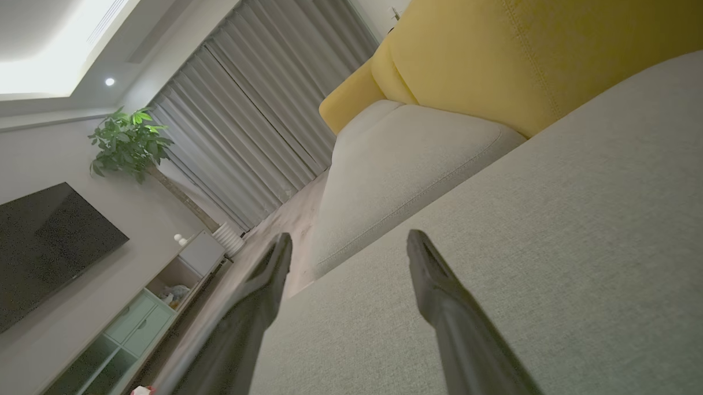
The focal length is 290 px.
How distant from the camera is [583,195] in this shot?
0.838 ft

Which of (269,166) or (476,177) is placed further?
(269,166)

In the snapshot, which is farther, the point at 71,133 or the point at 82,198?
the point at 71,133

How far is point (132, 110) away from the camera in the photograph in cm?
349.1

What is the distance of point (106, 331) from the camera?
5.586 ft

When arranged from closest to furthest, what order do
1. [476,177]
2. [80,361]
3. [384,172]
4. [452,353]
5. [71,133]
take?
[452,353], [476,177], [384,172], [80,361], [71,133]

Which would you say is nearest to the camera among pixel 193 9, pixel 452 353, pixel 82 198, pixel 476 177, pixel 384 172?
pixel 452 353

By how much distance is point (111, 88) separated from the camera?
10.510 ft

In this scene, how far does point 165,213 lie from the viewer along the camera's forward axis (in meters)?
3.15

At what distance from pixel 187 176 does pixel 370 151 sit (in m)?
3.57

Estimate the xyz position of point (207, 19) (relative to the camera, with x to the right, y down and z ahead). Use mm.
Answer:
(-1579, -1953, 3197)

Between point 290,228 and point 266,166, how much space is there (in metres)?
1.50

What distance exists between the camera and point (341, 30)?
3.31 meters

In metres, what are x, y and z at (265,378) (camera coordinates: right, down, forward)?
(-0.109, 0.228, 0.339)

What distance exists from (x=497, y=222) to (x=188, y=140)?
4116 millimetres

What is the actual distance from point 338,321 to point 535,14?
1.753 ft

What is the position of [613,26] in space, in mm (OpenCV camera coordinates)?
(394, -258, 433)

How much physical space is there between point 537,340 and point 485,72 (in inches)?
22.17

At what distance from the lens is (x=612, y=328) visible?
0.533 feet

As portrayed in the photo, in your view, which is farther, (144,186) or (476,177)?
(144,186)

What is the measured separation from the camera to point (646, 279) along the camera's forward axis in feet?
0.56

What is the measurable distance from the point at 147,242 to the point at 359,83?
256.2 centimetres

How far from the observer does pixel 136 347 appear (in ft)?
5.88
